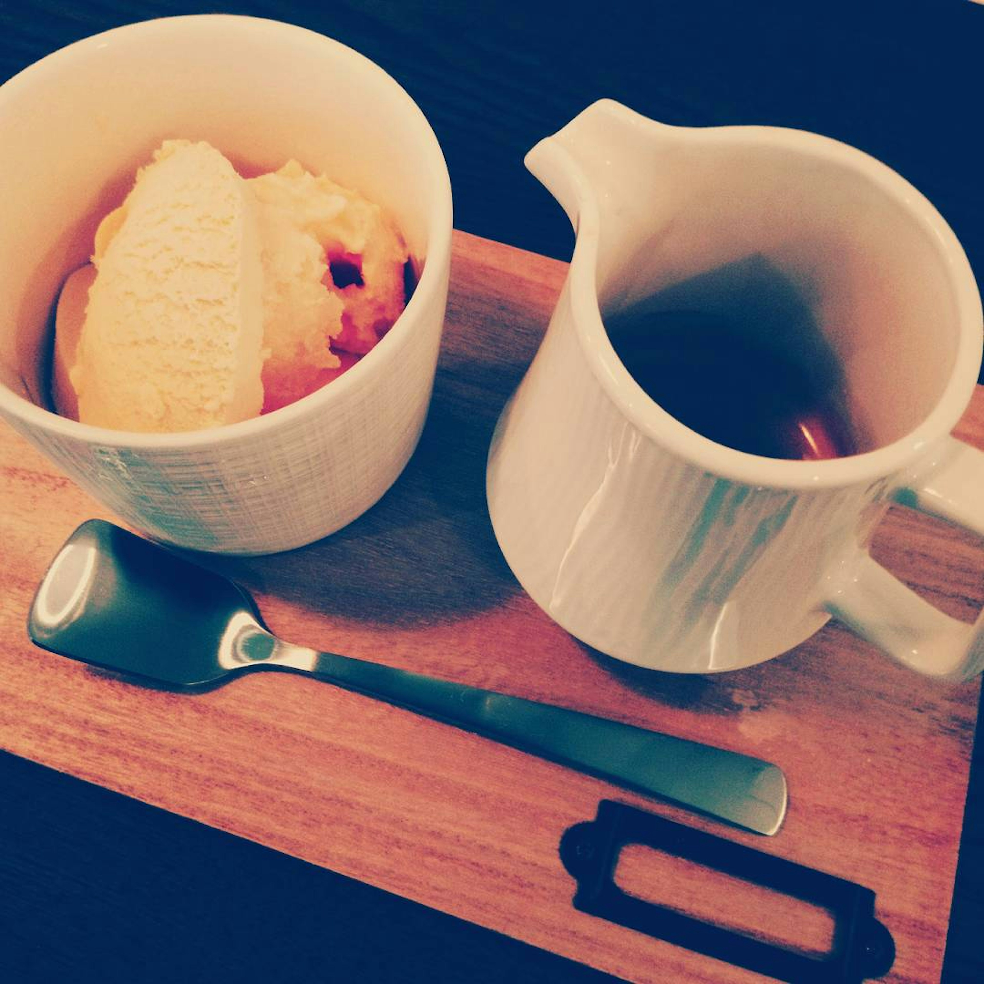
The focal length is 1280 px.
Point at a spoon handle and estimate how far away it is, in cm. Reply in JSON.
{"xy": [575, 738], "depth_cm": 21.0}
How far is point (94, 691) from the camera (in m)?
0.214
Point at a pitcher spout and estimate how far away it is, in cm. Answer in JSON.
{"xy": [605, 178], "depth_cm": 18.6}
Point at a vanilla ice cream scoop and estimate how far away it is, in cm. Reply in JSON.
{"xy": [222, 296], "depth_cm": 18.7}
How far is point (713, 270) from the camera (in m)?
0.209
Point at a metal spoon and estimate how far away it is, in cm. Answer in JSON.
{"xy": [228, 638], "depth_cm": 21.4}
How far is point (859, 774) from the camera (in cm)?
21.4
